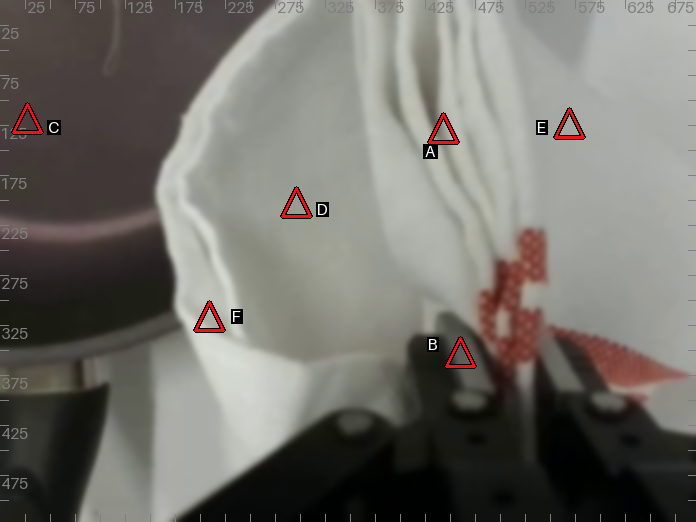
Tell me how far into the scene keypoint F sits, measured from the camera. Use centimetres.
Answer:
16.8 centimeters
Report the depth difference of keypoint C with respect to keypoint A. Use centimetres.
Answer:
15.2 centimeters
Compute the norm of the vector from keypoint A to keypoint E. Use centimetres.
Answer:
2.5 centimeters
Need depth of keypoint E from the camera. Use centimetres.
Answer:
15.9 centimeters
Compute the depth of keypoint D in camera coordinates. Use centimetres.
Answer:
17.3 centimeters
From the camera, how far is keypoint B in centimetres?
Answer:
15.0 centimeters
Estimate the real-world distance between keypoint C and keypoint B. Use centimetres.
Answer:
22.8 centimeters
